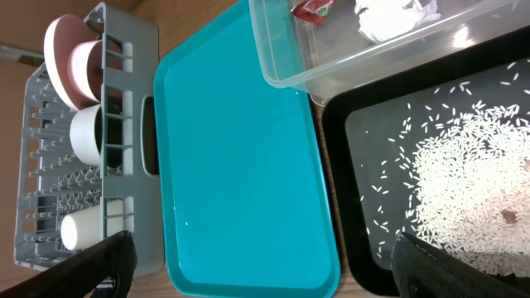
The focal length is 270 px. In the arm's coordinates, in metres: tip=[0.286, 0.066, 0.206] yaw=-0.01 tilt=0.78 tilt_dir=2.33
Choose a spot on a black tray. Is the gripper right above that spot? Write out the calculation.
Black tray: pixel (507, 49)
Spot straight below the gripper: (384, 201)
Offset right in the picture ≈ 0.097 m
Offset up in the picture ≈ 0.122 m
Picture right, in the arm's axes = (cos(yaw), sin(yaw)) = (cos(-0.01), sin(-0.01)) = (1.000, -0.010)
Picture up, in the arm's axes = (-sin(yaw), cos(yaw)) = (0.010, 1.000)
Move = offset right × picture right + offset up × picture up = 0.097 × (1.000, -0.010) + 0.122 × (0.010, 1.000) = (0.098, 0.121) m
Target = tip + move = (0.286, 0.066) + (0.098, 0.121) = (0.384, 0.187) m
Distance to move = √(0.098² + 0.121²) = 0.156 m
Lined up (within 0.02 m)? 0.156 ≥ 0.02, so no
